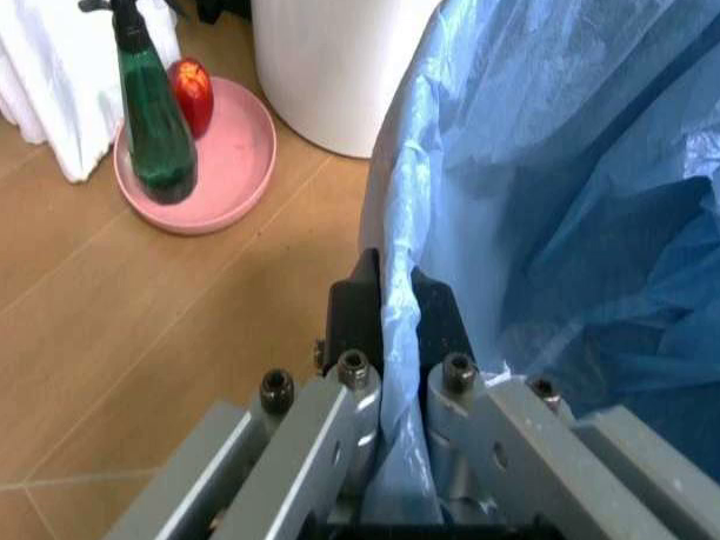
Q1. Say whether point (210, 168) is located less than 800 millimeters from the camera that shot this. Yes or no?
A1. yes

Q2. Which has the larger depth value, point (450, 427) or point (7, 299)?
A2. point (7, 299)

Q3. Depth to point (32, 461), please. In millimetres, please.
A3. 374 millimeters

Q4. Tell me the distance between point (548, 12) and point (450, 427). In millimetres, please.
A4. 142 millimeters

